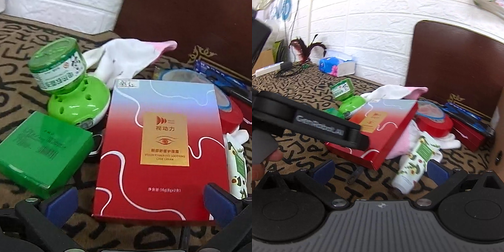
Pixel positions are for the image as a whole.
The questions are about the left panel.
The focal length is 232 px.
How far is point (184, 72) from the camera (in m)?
0.31
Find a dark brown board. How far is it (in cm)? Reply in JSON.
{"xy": [210, 14], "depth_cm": 37.7}
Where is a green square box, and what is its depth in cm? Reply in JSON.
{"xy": [41, 151], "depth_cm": 15.9}
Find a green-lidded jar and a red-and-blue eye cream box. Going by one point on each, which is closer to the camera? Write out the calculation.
Green-lidded jar: at (57, 65), depth ≈ 16.2 cm
Red-and-blue eye cream box: at (163, 145), depth ≈ 18.5 cm
Compare the depths: 16.2 < 18.5
Closer: green-lidded jar
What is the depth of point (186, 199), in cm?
16.0
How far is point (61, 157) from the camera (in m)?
0.16
